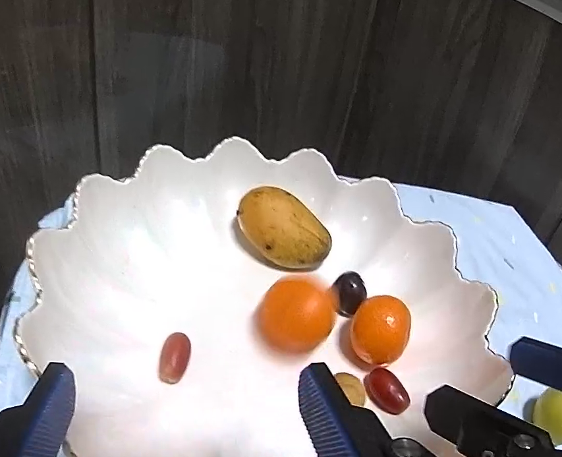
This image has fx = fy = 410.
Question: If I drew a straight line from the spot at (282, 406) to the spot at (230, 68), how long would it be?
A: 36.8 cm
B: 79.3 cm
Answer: A: 36.8 cm

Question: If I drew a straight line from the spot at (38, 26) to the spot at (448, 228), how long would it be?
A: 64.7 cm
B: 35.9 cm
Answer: B: 35.9 cm

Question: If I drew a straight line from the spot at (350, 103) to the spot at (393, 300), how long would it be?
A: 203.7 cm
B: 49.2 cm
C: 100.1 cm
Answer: B: 49.2 cm

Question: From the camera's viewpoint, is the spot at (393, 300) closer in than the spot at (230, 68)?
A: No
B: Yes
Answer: B: Yes

